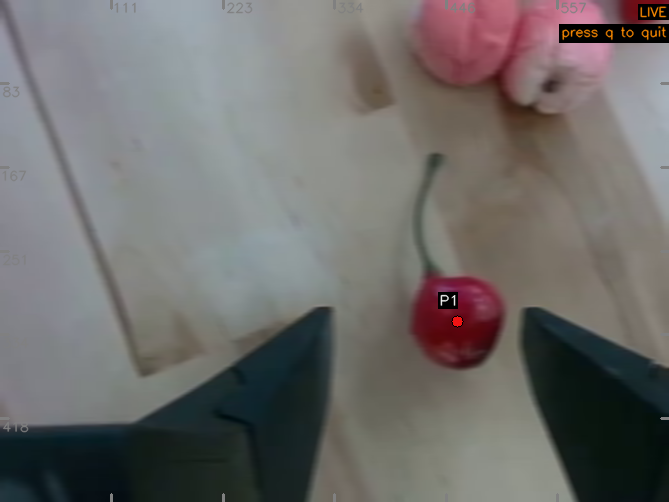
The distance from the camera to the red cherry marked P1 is 10 cm.
